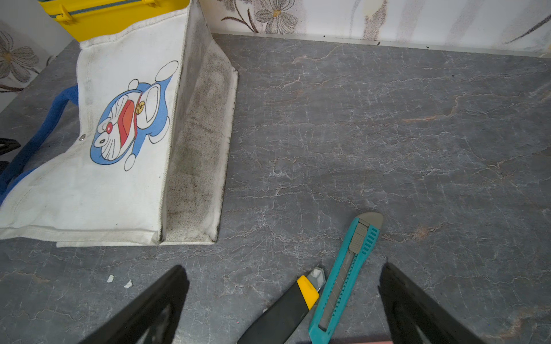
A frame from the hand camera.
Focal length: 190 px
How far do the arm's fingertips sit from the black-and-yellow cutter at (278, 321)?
Roughly 16.8 centimeters.
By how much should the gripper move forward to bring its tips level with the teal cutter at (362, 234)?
Roughly 12.1 centimeters.
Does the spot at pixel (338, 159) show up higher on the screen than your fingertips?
Yes.
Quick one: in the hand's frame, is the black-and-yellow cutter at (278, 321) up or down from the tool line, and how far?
15.7 centimeters down.
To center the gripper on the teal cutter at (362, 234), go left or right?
Right.
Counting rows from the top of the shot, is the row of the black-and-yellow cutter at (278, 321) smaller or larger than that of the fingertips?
Larger.
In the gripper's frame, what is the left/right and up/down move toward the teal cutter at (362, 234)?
10.3 centimeters right; 9.2 centimeters down.
